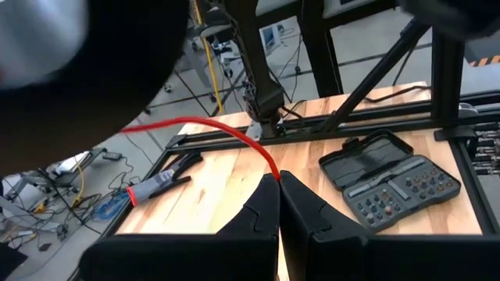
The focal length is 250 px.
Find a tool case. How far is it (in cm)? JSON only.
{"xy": [391, 183], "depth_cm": 42.3}
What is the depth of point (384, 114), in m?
0.56
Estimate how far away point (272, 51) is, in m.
2.48
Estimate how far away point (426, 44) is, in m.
2.14
